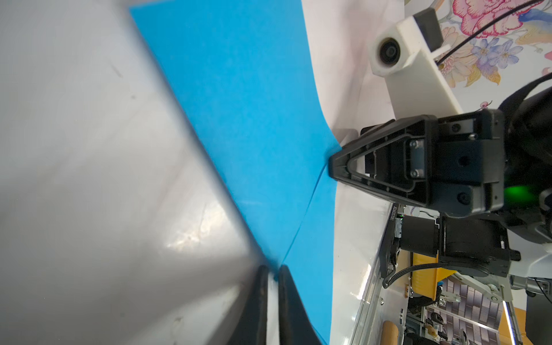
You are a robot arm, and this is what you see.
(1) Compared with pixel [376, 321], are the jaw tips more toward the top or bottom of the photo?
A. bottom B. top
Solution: B
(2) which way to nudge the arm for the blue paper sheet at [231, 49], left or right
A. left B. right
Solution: A
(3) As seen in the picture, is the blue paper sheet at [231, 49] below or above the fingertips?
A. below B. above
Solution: B
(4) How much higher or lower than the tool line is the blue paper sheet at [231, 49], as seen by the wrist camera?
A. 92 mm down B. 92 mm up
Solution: B
